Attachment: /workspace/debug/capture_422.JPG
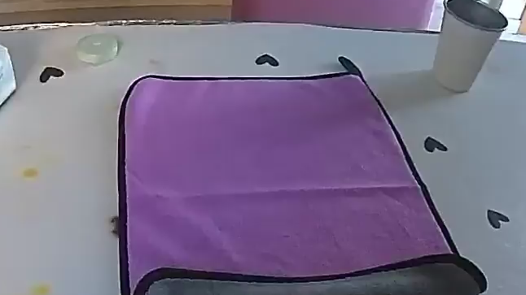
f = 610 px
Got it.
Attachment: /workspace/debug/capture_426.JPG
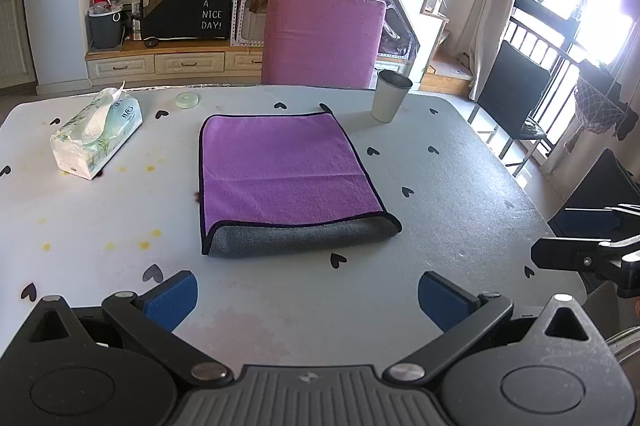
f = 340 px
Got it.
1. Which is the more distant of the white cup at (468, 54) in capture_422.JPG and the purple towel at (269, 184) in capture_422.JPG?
the white cup
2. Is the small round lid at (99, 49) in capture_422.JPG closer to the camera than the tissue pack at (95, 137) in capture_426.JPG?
no
